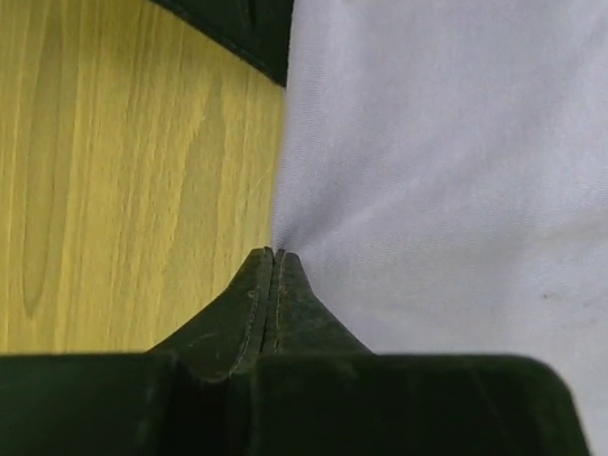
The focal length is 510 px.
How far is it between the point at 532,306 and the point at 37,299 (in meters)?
0.228

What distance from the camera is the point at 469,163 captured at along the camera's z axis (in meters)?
0.195

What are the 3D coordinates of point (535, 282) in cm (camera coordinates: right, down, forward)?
(9.1, 2.1, 20.2)

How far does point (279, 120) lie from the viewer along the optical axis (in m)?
0.219

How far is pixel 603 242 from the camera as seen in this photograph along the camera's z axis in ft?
0.641

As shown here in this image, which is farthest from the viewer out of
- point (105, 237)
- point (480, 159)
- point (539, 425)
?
point (105, 237)

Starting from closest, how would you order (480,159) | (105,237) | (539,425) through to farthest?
(539,425)
(480,159)
(105,237)

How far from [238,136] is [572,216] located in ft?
0.454

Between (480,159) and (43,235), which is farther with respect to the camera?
(43,235)

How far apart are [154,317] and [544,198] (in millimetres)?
178

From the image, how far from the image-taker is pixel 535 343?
207 mm

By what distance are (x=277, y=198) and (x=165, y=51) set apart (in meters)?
0.082

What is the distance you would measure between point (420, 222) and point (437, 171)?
0.069ft

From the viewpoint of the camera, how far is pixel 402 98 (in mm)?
195

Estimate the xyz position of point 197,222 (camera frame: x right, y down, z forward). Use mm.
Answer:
(-48, -3, 232)

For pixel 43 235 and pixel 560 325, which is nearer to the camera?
pixel 560 325

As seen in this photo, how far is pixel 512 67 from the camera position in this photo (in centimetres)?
18.8

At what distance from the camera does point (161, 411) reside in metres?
0.037

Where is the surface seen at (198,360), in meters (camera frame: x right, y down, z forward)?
(-0.015, 0.018, 0.072)

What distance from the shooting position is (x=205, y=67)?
22.0cm

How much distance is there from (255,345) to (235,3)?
0.138 meters

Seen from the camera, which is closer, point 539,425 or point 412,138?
point 539,425

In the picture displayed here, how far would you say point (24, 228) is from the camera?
0.246 m
